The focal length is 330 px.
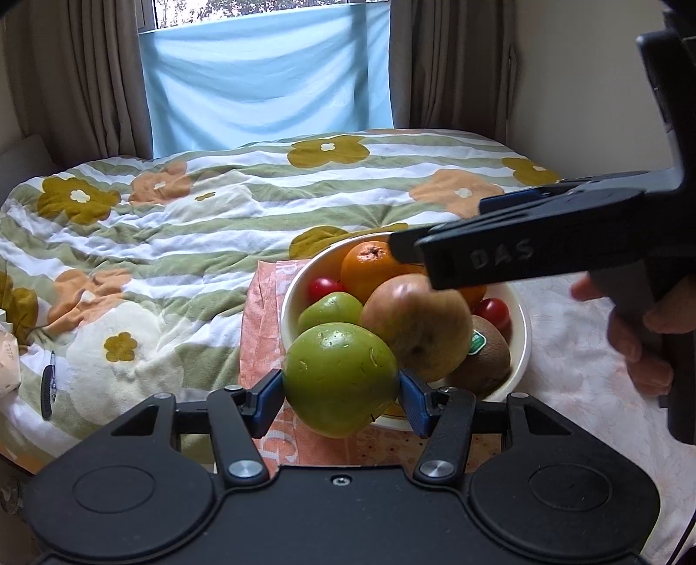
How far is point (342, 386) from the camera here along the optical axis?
0.398 ft

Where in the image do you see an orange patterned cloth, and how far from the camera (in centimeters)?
[261, 330], 26.6 centimeters

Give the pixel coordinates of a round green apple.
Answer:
(339, 380)

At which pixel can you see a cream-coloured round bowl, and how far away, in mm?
(524, 343), 215 mm

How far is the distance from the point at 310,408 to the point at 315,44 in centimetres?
151.5

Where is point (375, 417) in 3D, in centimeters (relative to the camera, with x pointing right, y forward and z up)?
(1.4, 12.9, -4.8)

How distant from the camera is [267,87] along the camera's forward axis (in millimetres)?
1179

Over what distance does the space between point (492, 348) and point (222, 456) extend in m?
0.194

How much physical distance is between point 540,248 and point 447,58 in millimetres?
1485

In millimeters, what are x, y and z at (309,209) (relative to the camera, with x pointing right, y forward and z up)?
(-79, 775, 229)

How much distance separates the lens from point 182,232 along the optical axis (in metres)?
0.744

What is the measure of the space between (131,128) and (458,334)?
5.091ft

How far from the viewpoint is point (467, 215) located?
71.9 cm

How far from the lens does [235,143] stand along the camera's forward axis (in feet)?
4.319

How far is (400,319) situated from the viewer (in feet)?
0.539

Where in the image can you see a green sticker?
(477, 343)

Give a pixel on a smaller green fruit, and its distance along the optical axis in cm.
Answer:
(329, 311), 22.3 cm

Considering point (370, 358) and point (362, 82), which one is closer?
point (370, 358)

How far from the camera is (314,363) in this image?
0.126 metres

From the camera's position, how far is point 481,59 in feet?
3.455

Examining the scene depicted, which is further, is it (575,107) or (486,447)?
(575,107)

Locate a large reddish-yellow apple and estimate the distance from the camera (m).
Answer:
[413,326], 0.164 m
